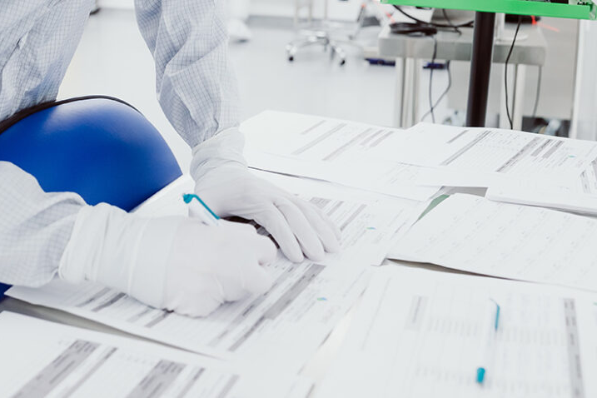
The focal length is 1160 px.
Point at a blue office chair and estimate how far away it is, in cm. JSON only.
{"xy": [77, 160], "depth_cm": 124.2}
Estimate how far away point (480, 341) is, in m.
0.95
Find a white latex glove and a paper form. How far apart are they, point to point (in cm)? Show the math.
White latex glove: pixel (167, 258), depth ≈ 101.3 cm
Paper form: pixel (234, 322), depth ≈ 100.0 cm
Gap across the image ≈ 8.0 cm
Depth gap = 101.3 − 100.0 = 1.3 cm
Total distance = √(gap across the image² + depth gap²) = √(8.0² + 1.3²) = 8.1 cm
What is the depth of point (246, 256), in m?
1.02
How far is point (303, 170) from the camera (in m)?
1.35
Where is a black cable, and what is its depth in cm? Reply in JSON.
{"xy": [505, 73], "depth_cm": 222.9}
